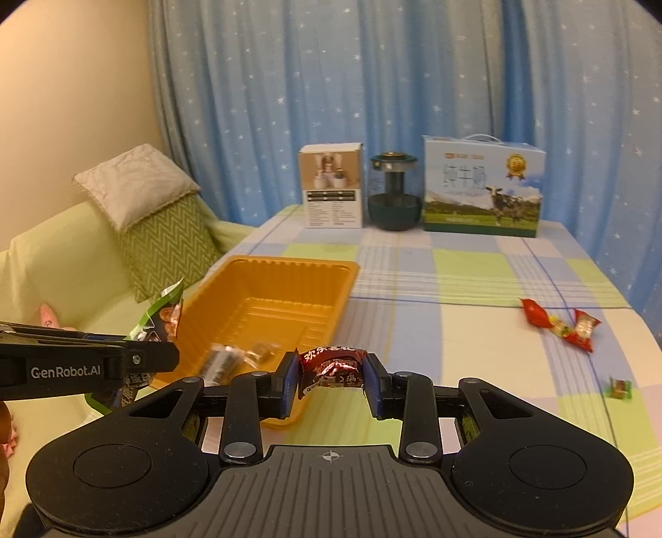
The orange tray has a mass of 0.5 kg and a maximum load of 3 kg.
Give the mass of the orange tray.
0.5 kg

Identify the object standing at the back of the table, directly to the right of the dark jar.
It is a box with a picture of a cow on a green field.

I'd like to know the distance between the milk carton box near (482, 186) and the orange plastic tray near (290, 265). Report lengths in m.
approx 0.437 meters

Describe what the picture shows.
A black gripper holds a red wrapped snack in front of a checkered table with an orange tray, more snacks, boxes and a dark jar, beside a pale green sofa and blue curtains.

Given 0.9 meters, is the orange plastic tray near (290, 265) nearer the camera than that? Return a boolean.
True

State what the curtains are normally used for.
covering windows

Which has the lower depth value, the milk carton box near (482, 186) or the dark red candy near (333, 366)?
The dark red candy is closest.

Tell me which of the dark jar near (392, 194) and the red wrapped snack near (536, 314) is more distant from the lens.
The dark jar is farther.

